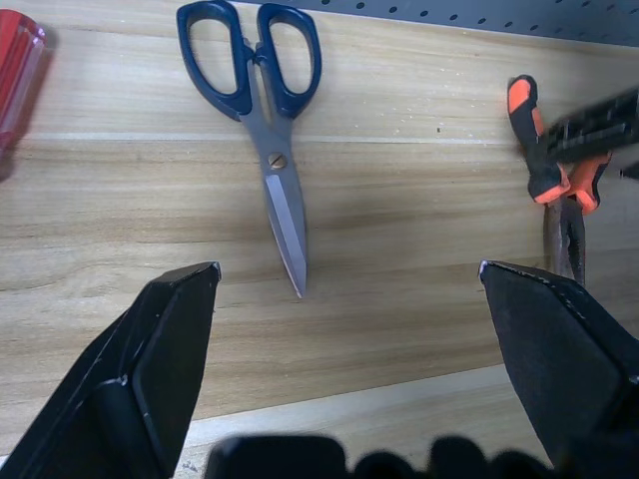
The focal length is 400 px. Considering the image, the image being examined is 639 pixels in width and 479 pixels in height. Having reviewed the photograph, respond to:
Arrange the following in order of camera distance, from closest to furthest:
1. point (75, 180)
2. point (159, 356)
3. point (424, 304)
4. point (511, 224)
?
1. point (159, 356)
2. point (75, 180)
3. point (424, 304)
4. point (511, 224)

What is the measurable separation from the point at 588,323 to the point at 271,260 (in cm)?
14.7

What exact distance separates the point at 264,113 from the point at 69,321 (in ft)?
0.46

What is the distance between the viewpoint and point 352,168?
224mm

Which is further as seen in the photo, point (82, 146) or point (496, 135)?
point (496, 135)

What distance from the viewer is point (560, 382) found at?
72 mm

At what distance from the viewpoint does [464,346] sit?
211mm

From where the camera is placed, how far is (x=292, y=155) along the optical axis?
21.3 centimetres

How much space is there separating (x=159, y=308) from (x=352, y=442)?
0.14 meters

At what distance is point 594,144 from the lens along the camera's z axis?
19.6 centimetres

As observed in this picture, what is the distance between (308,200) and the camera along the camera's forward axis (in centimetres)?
21.0

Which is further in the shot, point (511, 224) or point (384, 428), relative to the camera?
point (511, 224)

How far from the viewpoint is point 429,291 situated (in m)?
0.21

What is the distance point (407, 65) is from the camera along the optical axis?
0.26 meters

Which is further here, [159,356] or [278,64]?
[278,64]

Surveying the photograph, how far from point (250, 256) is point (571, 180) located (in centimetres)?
21.1

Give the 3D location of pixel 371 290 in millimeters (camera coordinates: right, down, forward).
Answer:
(28, 26, 205)

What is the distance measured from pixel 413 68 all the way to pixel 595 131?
117mm

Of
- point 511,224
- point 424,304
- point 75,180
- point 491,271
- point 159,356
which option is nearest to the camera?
point 159,356

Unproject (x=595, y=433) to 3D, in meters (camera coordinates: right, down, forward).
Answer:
(0.046, 0.032, 0.064)

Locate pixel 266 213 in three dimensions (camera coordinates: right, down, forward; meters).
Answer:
(-0.027, -0.015, 0.203)

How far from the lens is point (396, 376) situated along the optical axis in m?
0.20

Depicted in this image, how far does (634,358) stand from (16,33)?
0.26 metres
